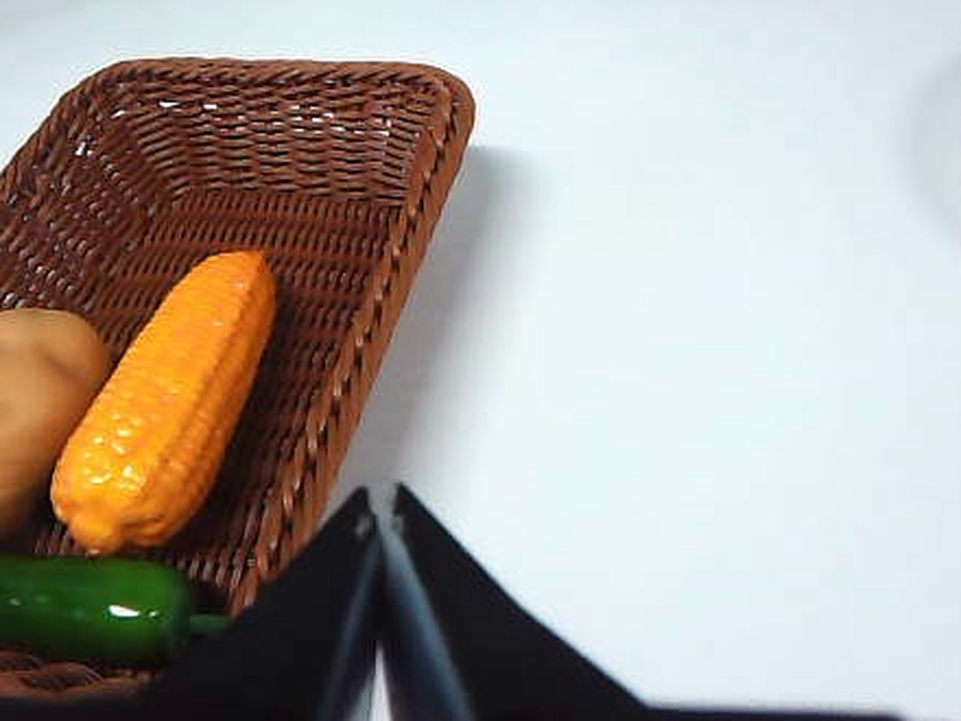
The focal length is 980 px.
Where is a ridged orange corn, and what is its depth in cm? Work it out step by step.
Location: (138, 466)
Opposite edges: (119, 367), (228, 436)
Apparent span = √((228 - 119)² + (436 - 367)²) = 129 px
Actual span ≈ 4.4 cm
Depth = focal length × actual span / apparent span = 980 × 4.4 / 129 = 33.4 cm
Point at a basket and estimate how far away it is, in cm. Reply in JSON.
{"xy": [169, 162], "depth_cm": 47.3}
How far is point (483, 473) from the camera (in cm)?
35.8
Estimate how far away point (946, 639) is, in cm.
29.1
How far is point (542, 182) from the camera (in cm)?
45.7
